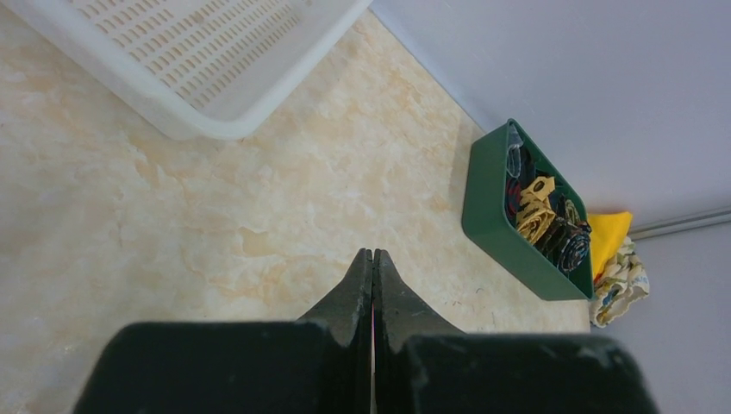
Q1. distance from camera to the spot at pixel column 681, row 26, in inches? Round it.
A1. 22 inches

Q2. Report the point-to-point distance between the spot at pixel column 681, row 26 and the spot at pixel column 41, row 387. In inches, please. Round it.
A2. 33 inches

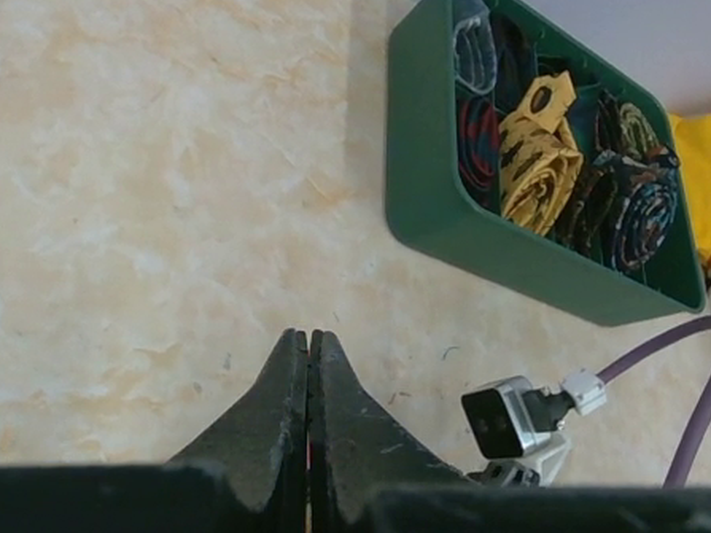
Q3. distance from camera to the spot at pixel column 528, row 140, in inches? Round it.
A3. 20 inches

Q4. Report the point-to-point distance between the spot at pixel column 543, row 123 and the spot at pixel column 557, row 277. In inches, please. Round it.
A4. 5 inches

